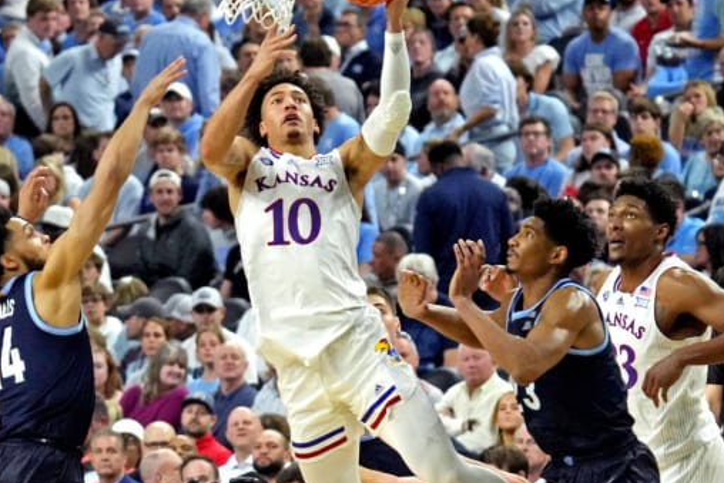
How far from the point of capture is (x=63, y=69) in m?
29.1

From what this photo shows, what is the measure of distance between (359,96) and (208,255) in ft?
8.15

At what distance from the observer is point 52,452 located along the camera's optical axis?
14.2 metres

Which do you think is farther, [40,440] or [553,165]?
[553,165]

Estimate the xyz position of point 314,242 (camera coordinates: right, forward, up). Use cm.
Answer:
(-21, 1483, -1)

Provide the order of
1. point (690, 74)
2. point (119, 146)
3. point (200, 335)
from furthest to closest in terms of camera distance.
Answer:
point (690, 74) → point (200, 335) → point (119, 146)

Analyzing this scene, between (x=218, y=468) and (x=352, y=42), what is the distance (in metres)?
9.08

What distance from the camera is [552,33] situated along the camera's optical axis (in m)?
29.7

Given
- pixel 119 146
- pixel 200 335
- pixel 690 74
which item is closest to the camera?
pixel 119 146

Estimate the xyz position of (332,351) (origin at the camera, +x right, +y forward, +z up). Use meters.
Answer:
(-0.13, 14.75, -0.47)

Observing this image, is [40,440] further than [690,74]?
No

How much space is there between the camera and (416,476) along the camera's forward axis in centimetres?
1562

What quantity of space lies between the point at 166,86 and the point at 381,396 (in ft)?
5.73

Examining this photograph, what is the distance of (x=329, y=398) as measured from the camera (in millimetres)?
14815

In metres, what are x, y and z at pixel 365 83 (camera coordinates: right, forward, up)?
(0.03, 28.21, 1.31)

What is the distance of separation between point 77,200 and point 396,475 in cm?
898

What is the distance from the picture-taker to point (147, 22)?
100 ft

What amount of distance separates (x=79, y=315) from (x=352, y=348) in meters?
1.23

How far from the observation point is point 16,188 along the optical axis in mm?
25960

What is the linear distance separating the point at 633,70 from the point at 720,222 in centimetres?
565

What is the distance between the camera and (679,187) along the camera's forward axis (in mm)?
21086

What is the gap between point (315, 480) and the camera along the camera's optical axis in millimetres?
14879
